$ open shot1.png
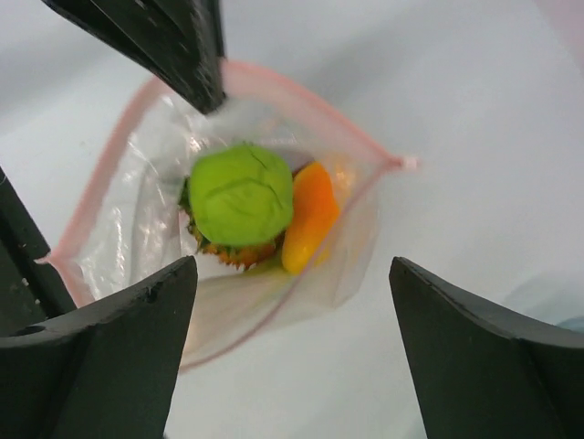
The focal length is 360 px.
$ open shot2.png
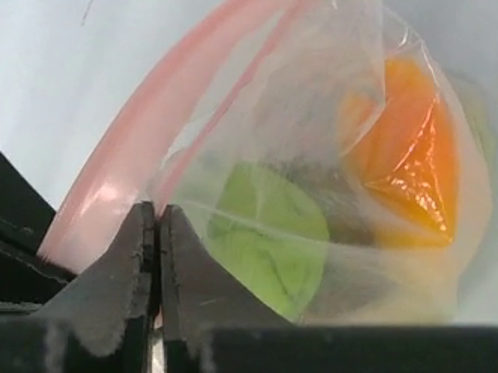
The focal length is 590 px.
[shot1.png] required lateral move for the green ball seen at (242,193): left
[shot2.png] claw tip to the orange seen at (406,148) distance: 23 cm
